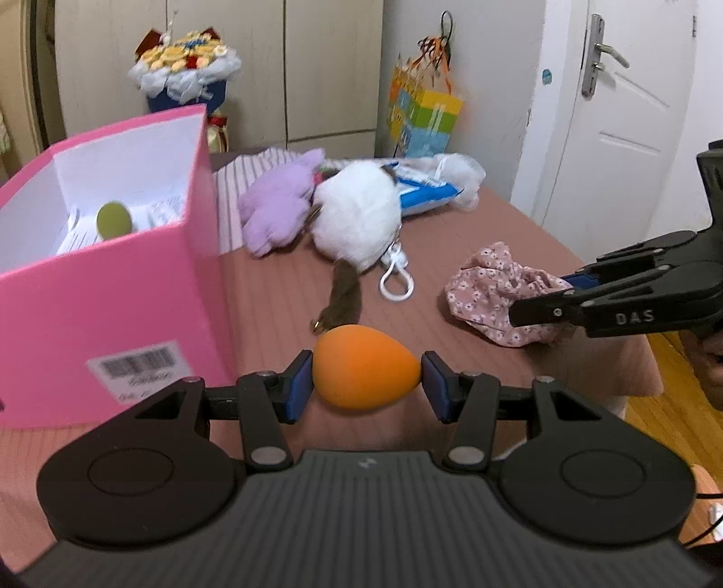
What's the distance between point [615, 192] and point [418, 312], in metres?
1.044m

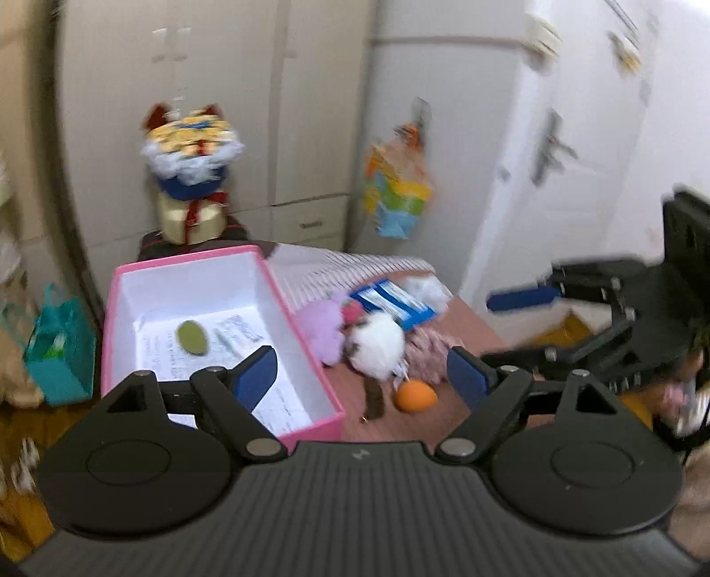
What's the distance between point [140, 203] and point [310, 284], in metres?
0.724m

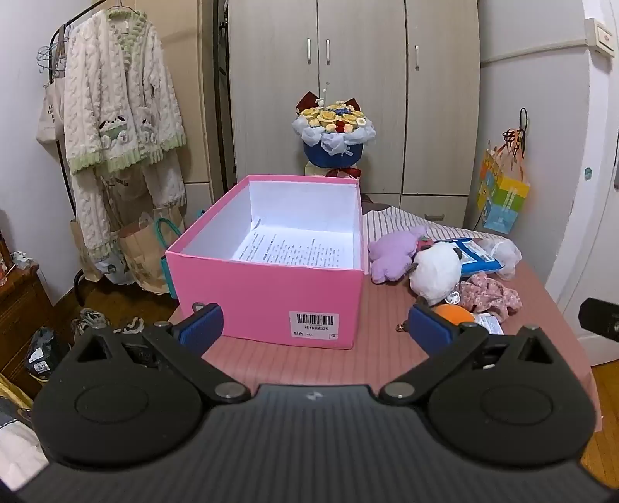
What's the distance between point [192, 295] and point [191, 231], in metres?
0.081m

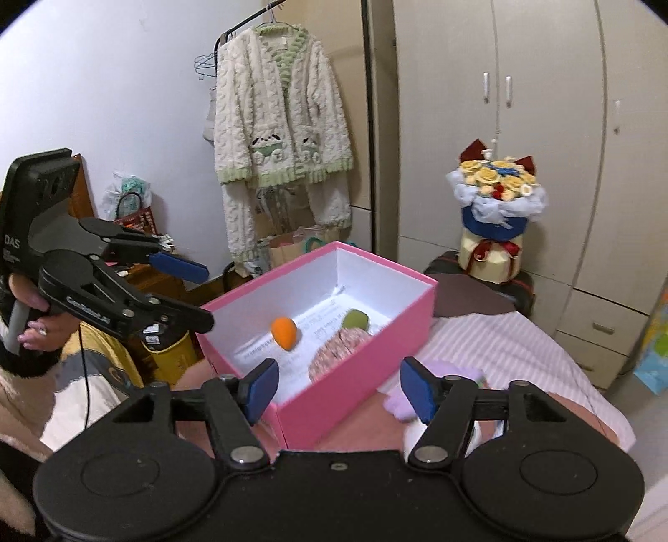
What's the distance between point [310, 189] and point [488, 156], in metres?
0.838m

